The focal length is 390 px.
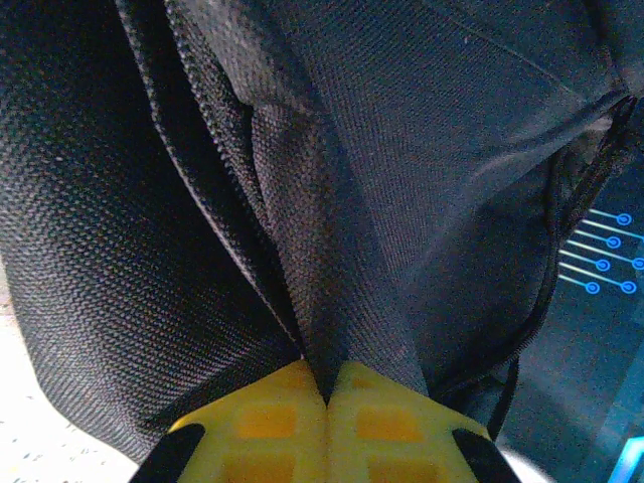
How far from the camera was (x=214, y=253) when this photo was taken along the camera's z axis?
8.2 centimetres

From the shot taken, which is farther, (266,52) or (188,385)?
(188,385)

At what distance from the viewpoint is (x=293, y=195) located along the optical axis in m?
0.073

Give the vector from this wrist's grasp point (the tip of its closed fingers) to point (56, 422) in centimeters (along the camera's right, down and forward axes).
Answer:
(-7.4, 1.5, 1.3)

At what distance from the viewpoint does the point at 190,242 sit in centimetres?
8.0

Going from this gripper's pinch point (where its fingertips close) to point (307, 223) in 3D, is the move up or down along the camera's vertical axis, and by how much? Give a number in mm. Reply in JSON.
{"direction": "up", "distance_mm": 37}

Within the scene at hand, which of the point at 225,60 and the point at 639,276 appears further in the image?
the point at 639,276

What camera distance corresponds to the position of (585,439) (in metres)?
0.562

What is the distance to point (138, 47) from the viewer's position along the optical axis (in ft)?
0.212

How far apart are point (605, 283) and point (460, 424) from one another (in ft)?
2.131

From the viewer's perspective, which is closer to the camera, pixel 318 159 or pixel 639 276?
pixel 318 159

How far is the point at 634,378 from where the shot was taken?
0.542m

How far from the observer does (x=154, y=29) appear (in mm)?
65

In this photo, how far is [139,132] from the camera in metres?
0.072

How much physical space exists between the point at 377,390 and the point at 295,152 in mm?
48

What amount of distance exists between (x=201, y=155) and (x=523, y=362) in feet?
2.225

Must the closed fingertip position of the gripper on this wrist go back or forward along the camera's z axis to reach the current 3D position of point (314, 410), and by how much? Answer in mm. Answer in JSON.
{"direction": "back", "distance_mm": 25}

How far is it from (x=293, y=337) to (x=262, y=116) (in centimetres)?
4.7

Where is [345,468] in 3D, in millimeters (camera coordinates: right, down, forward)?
(3, 31, 54)

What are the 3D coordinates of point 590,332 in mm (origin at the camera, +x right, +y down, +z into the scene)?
(399, 136, 577)

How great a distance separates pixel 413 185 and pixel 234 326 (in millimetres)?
68

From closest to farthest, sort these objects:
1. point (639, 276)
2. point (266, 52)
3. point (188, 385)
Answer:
point (266, 52)
point (188, 385)
point (639, 276)

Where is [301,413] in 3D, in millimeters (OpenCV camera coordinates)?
(-4, 30, 68)

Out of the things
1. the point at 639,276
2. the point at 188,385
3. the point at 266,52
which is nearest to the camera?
the point at 266,52

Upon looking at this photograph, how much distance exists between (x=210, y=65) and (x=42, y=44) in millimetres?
27

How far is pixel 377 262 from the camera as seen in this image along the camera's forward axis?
86 millimetres

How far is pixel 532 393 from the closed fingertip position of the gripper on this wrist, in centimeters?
64.1
